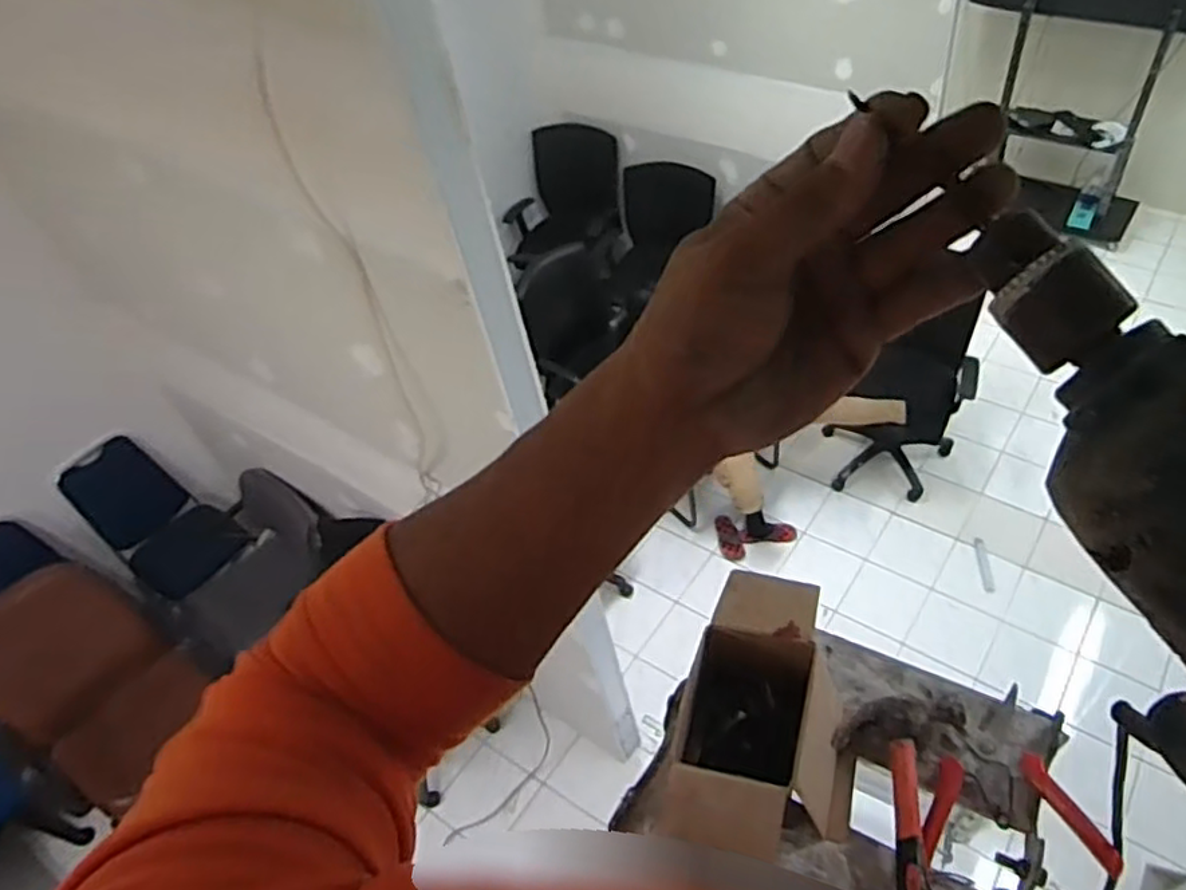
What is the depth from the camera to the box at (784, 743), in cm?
61.7
